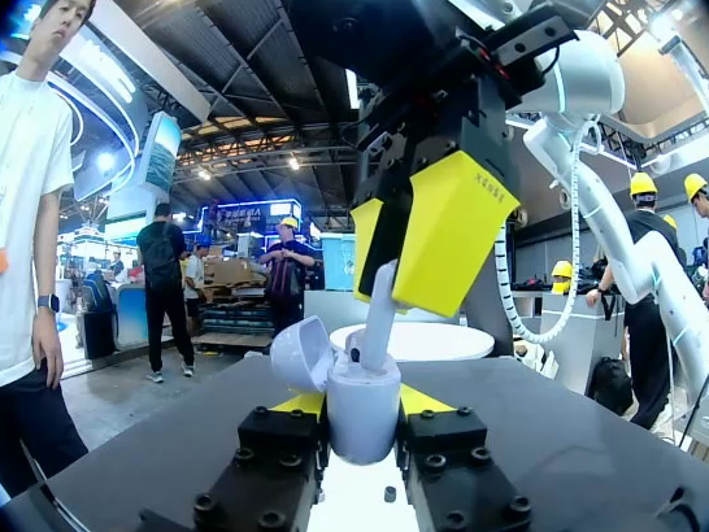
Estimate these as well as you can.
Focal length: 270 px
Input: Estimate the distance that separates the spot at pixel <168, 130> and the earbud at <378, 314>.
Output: 3.90 m
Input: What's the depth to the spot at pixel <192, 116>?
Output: 3.00 m
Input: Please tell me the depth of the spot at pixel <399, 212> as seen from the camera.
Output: 0.10 m
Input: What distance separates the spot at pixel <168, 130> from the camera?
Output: 2.58 m
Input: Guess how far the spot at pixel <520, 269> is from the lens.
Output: 5.81 m
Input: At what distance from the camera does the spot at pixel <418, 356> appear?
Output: 0.71 m
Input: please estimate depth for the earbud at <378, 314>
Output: 0.08 m
